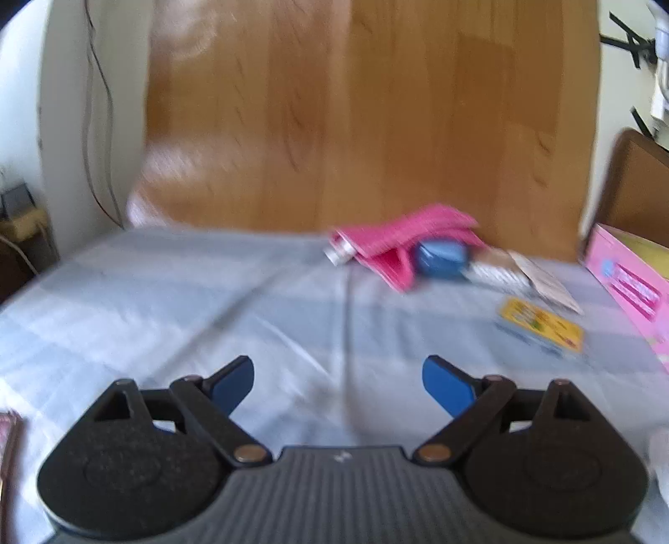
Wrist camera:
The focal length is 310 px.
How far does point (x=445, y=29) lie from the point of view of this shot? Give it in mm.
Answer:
292 millimeters
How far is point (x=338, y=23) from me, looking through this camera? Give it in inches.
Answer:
12.1 inches
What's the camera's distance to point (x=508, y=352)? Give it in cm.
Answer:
20.7 centimeters
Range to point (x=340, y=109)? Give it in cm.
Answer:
38.0 centimeters
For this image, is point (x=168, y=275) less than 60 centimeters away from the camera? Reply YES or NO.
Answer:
YES
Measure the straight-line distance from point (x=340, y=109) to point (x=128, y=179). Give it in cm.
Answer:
38.6 centimeters
